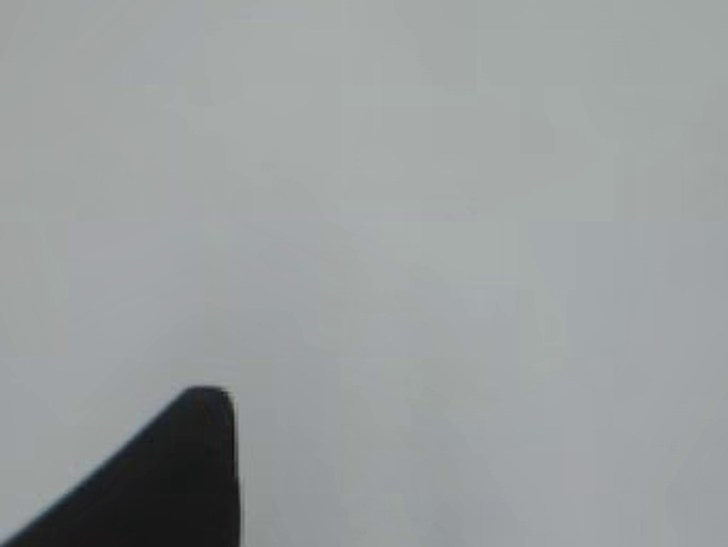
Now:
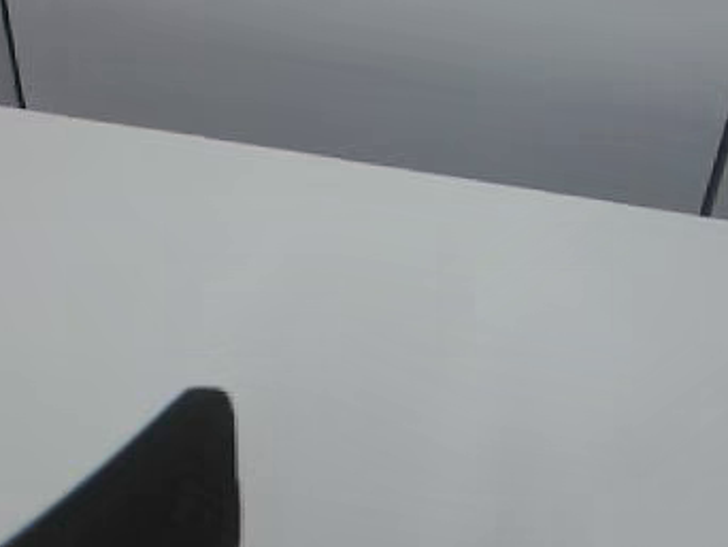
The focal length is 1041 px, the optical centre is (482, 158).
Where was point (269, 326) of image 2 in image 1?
out of view
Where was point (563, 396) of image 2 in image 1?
out of view
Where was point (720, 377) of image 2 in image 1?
out of view
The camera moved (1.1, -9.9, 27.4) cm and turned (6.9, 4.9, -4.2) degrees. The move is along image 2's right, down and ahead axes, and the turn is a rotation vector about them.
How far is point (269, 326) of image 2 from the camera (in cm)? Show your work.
Same point in image 1: out of view, so can't triangulate
Depth ≈ 31.5 cm
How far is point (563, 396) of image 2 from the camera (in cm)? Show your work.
Same point in image 1: out of view, so can't triangulate
Depth ≈ 31.0 cm
